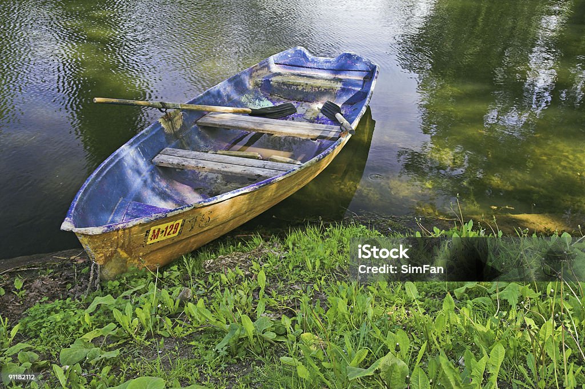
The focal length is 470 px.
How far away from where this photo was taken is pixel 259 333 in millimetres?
2379

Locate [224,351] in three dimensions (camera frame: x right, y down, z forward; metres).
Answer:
(-0.35, 0.80, 2.38)

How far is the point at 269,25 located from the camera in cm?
1030

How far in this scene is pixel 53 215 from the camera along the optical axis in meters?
4.58

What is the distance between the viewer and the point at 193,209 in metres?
3.43

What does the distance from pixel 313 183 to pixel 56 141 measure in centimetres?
330

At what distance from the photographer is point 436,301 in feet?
8.82

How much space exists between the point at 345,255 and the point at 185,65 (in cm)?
587

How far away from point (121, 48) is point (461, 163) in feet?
21.8

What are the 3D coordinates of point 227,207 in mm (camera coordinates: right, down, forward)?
(-520, 105, 3734)

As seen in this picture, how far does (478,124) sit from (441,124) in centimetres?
53

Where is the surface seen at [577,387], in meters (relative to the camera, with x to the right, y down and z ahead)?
(1.21, 0.82, 1.97)

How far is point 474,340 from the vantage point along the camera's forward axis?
6.87 feet

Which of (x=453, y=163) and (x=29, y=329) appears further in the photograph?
(x=453, y=163)

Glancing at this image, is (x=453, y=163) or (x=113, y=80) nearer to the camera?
(x=453, y=163)

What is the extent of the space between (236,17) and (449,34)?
4.77 metres

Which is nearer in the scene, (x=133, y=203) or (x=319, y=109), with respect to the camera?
(x=133, y=203)

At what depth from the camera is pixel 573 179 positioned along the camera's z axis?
546 cm

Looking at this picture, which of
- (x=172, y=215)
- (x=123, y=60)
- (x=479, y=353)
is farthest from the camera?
(x=123, y=60)

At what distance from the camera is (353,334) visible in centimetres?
233

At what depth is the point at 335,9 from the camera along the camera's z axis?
11.9 meters

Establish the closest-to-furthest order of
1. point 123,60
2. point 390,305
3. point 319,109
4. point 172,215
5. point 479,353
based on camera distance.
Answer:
point 479,353 → point 390,305 → point 172,215 → point 319,109 → point 123,60

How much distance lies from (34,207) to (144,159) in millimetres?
1304
